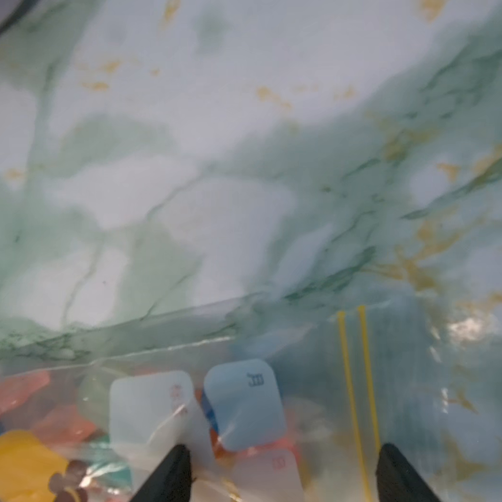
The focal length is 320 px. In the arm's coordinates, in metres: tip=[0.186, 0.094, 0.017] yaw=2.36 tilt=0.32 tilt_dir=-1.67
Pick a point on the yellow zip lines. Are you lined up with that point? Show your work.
Yellow zip lines: pixel (359, 397)
Spot straight below the gripper: (282, 439)
Gap right in the picture ≈ 0.023 m
Gap up in the picture ≈ 0.018 m
Picture right, in the arm's axes = (cos(yaw), sin(yaw)) = (cos(2.36), sin(2.36)) = (-0.710, 0.704)
Picture up, in the arm's axes = (-sin(yaw), cos(yaw)) = (-0.704, -0.710)
Move = gap right × picture right + gap up × picture up = 0.023 × (-0.710, 0.704) + 0.018 × (-0.704, -0.710) = (-0.029, 0.003) m
Target = tip + move = (0.186, 0.094) + (-0.029, 0.003) = (0.157, 0.097) m
Distance to move = √((-0.029)² + 0.003²) = 0.029 m
Lined up (within 0.02 m)? 0.029 ≥ 0.02, so no
